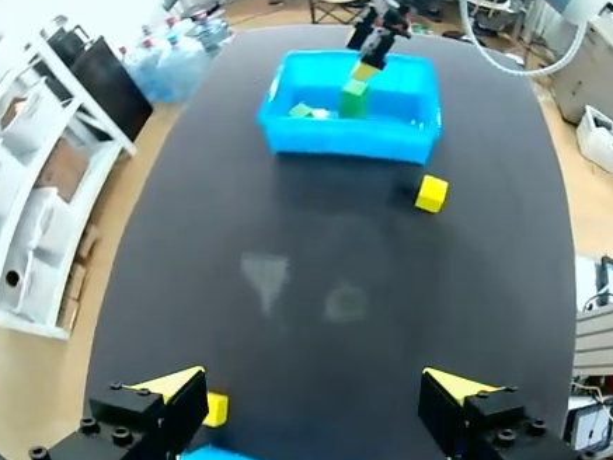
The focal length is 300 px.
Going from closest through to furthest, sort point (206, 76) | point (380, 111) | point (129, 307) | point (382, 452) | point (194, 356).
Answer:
point (382, 452), point (194, 356), point (129, 307), point (380, 111), point (206, 76)

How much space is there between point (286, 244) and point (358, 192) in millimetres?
114

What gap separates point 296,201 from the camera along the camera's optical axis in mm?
383

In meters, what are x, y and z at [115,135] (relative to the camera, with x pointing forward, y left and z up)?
(1.325, 1.042, 0.554)

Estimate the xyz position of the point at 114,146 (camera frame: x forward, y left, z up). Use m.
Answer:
(1.363, 1.072, 0.502)

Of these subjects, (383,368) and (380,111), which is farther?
(380,111)

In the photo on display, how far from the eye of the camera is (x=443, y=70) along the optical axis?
18.42 inches

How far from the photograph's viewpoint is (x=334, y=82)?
453 mm

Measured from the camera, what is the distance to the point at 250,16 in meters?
2.050

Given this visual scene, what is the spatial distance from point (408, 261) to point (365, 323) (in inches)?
3.52

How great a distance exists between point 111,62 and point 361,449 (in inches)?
73.79

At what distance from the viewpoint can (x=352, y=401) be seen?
0.275 meters

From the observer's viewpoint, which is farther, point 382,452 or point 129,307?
point 129,307

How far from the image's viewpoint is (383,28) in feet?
0.789

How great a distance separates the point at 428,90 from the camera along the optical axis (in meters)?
0.375

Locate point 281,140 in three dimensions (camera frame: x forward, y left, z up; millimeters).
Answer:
(392, 34, 123)

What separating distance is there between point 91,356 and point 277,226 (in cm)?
34.8

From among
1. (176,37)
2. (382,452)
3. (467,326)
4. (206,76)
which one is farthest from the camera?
(176,37)

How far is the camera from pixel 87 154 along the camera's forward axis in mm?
1365

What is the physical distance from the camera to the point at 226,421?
27.9cm

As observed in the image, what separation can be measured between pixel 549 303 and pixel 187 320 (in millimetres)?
472

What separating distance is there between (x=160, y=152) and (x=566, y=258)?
67.0cm

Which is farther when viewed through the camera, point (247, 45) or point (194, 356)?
point (247, 45)
